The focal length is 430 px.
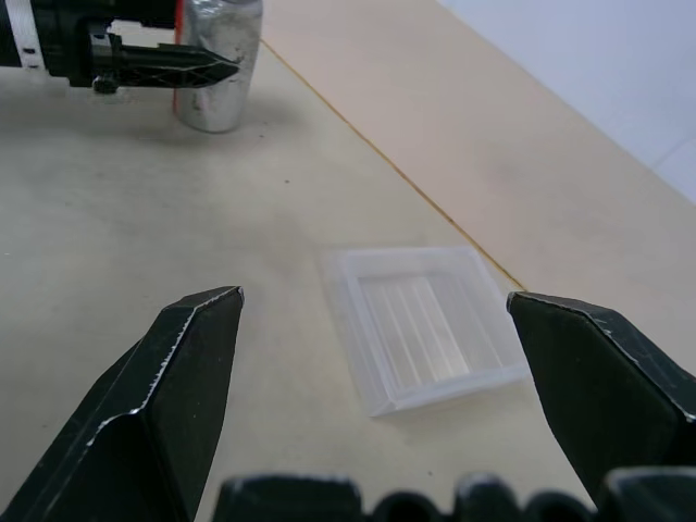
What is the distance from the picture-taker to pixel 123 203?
0.26m

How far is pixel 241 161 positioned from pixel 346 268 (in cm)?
11.3

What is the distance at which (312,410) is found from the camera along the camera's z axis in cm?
22.7

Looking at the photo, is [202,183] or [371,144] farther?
[371,144]

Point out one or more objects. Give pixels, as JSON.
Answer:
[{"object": "clear box", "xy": [426, 322]}]

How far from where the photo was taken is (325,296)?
273mm

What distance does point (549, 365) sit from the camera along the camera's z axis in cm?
8.6

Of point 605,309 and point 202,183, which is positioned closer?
point 605,309

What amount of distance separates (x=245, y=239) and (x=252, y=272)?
0.03 m

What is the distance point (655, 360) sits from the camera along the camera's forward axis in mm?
65

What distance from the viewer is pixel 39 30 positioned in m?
0.23

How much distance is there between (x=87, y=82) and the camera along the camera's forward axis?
0.864 ft

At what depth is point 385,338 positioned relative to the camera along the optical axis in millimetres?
268

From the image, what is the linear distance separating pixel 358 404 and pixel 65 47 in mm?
262

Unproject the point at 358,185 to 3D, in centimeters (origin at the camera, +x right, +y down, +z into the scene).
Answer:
(1.3, -5.9, 34.8)

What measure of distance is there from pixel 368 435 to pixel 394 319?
0.255ft

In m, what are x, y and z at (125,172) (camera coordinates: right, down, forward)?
(-0.140, -0.056, 0.276)

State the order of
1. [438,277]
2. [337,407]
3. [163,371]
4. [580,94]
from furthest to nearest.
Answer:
[580,94] → [438,277] → [337,407] → [163,371]
